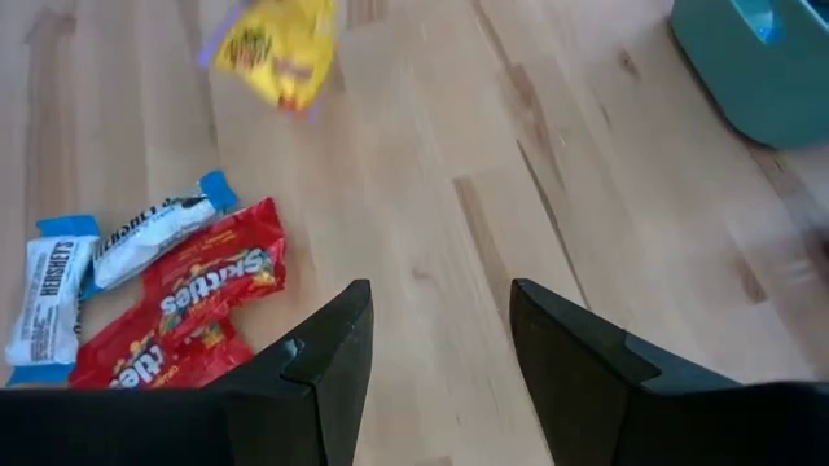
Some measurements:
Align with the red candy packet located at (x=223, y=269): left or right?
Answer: Left
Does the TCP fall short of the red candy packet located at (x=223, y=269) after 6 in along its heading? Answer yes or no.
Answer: No
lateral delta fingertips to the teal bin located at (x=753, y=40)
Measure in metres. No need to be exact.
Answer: Right: 0.15 m
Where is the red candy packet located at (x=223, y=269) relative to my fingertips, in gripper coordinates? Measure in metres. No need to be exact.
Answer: Left: 0.11 m, down: 0.04 m and forward: 0.10 m
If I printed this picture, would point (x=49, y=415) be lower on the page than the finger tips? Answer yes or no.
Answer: Yes
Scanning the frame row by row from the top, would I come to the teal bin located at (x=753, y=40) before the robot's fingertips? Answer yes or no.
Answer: Yes
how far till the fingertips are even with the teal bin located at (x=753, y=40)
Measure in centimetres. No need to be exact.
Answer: 12 cm
